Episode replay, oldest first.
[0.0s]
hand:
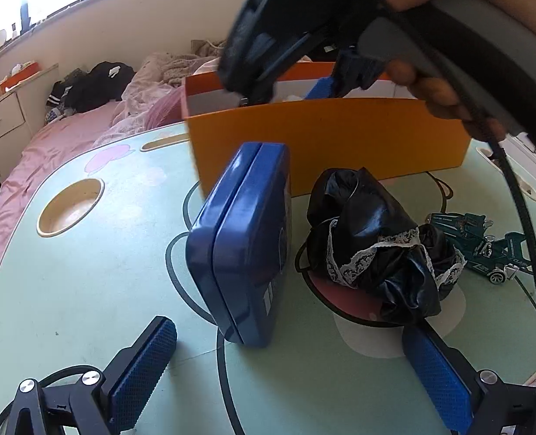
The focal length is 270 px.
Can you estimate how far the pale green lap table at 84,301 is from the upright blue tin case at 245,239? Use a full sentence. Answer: Taking depth into account, the upright blue tin case at 245,239 and the pale green lap table at 84,301 are 0.122 m apart.
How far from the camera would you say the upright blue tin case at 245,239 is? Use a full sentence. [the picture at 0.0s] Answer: The upright blue tin case at 245,239 has a depth from the camera of 0.069 m.
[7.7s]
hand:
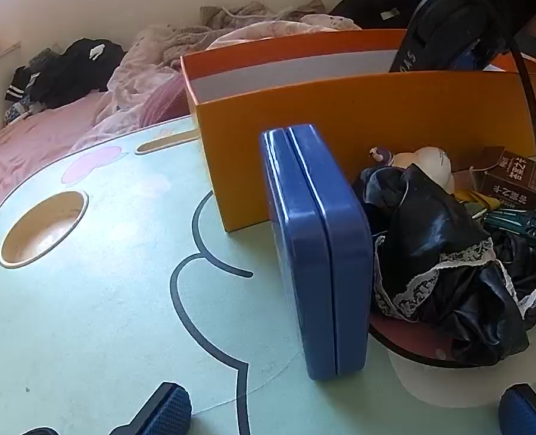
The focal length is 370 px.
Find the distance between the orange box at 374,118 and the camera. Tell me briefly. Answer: The depth of the orange box at 374,118 is 0.163 m.
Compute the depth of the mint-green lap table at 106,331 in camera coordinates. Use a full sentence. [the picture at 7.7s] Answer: The mint-green lap table at 106,331 sits 0.144 m from the camera.
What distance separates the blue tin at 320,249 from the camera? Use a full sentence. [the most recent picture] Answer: Along the camera's viewing axis, the blue tin at 320,249 is 0.076 m out.
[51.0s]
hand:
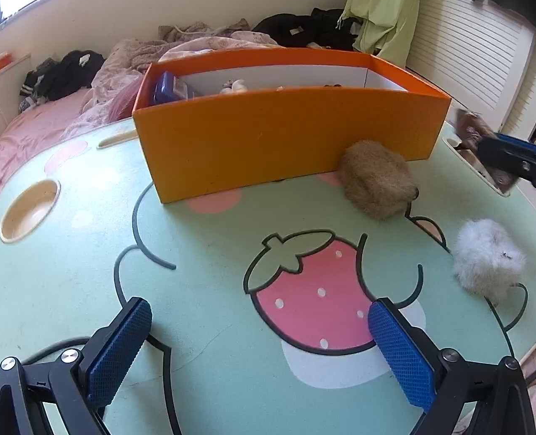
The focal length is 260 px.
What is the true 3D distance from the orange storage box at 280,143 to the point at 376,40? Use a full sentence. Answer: The estimated distance from the point at 376,40 to the orange storage box at 280,143 is 1.067 m.
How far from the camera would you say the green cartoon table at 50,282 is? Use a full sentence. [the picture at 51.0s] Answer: In camera coordinates, the green cartoon table at 50,282 has a depth of 0.113 m.
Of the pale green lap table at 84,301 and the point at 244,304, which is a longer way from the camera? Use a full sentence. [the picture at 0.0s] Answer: Between the point at 244,304 and the pale green lap table at 84,301, the one that lies farther from the camera is the pale green lap table at 84,301.
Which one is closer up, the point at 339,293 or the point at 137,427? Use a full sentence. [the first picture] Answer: Between the point at 339,293 and the point at 137,427, the one closer to the camera is the point at 137,427.
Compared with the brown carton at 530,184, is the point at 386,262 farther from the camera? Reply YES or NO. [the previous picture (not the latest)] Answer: NO
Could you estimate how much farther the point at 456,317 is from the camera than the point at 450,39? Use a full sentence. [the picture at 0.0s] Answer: Behind the point at 450,39, at a greater camera distance, sits the point at 456,317, by 0.036 m.
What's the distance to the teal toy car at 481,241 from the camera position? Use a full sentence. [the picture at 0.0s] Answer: The photo places the teal toy car at 481,241 at a depth of 0.120 m.
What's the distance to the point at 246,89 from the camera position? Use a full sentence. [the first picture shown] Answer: From the look of it, the point at 246,89 is 0.144 m from the camera.
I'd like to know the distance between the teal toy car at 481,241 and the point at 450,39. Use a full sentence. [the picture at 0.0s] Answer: The distance of the teal toy car at 481,241 from the point at 450,39 is about 0.113 m.
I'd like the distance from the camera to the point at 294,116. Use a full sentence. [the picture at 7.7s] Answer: The distance between the lens and the point at 294,116 is 0.153 m.
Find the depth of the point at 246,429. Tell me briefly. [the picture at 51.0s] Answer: The point at 246,429 sits 0.077 m from the camera.
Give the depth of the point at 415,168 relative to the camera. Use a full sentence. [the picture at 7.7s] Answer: The distance from the camera to the point at 415,168 is 0.120 m.
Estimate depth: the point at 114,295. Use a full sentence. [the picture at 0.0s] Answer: Seen from the camera, the point at 114,295 lies at a depth of 0.127 m.
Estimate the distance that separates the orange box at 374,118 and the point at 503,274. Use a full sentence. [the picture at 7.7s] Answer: The real-world distance between the orange box at 374,118 and the point at 503,274 is approximately 0.095 m.
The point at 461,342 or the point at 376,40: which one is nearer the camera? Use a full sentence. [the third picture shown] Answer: From the camera's viewpoint, the closer of the point at 461,342 and the point at 376,40 is the point at 461,342.
